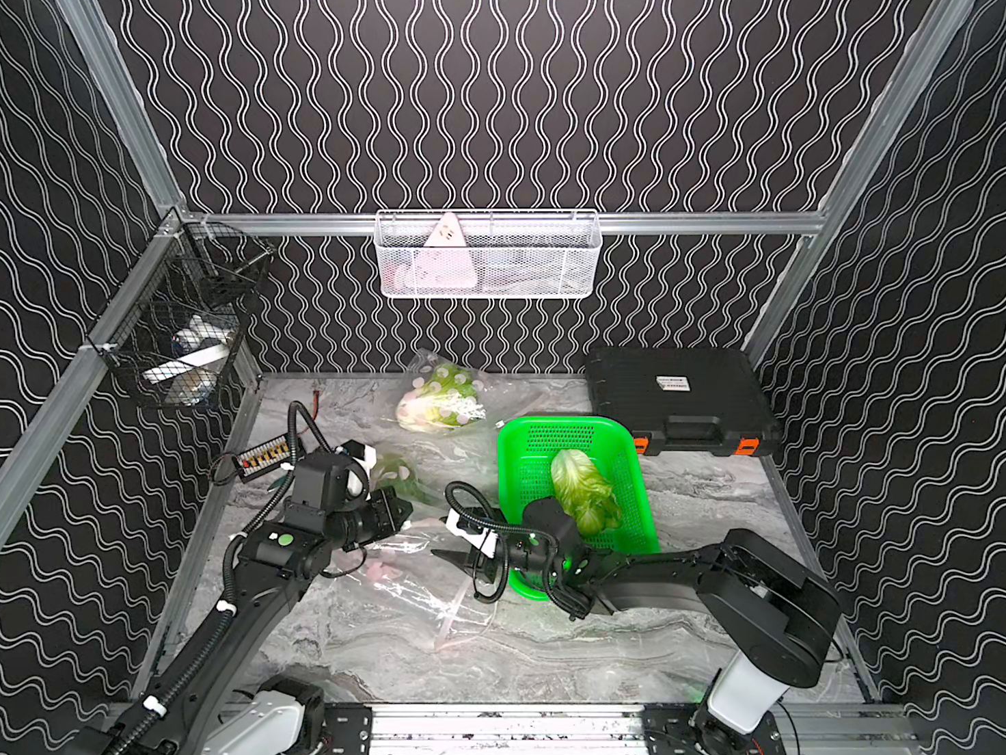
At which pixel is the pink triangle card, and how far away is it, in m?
(445, 261), 0.881 m
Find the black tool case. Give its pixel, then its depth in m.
(672, 401), 1.104 m
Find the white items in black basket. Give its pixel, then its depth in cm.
(199, 349), 76.5 cm
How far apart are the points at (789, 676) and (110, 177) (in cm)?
110.1
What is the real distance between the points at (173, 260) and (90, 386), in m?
0.305
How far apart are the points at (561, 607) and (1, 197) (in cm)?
84.3
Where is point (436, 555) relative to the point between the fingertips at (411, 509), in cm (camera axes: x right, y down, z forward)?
4.0, 7.1, -0.5
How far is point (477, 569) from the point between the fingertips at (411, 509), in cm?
14.2
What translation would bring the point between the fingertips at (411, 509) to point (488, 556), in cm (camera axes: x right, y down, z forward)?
11.9, 5.9, -6.1
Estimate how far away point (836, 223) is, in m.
0.934
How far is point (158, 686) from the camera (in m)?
0.432
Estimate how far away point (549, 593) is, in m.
0.696
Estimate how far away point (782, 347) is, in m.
1.116
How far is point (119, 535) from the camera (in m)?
0.810
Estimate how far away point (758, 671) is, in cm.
50.1
